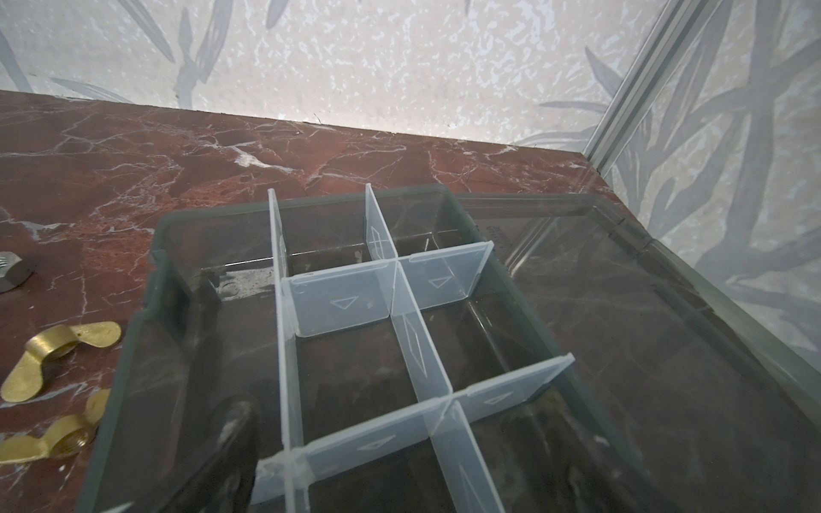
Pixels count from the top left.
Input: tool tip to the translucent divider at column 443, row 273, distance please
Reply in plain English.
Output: The translucent divider at column 443, row 273 sits 104 mm from the gripper's fingertips.
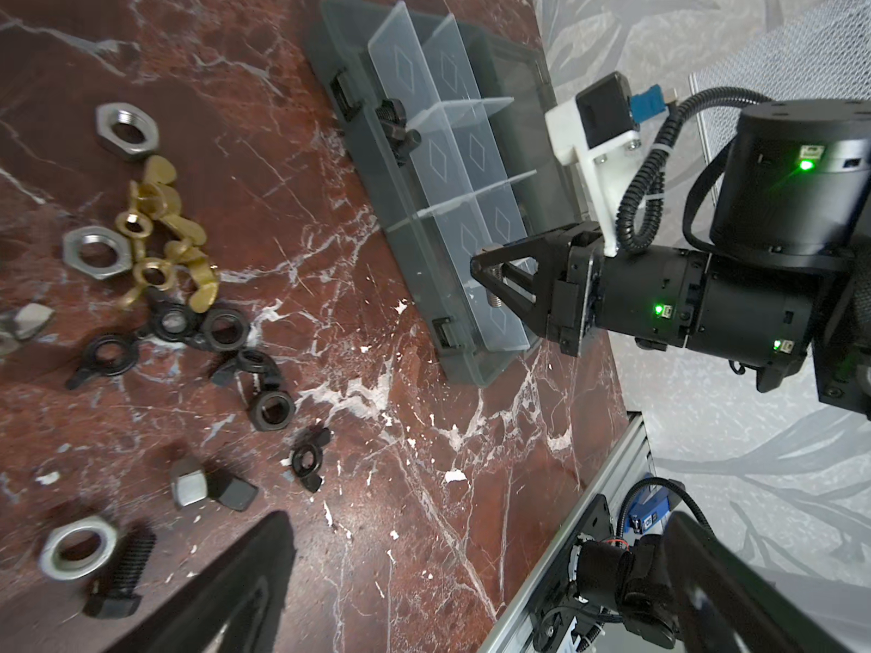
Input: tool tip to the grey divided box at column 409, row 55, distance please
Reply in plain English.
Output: The grey divided box at column 409, row 55 sits 326 mm from the gripper's fingertips.
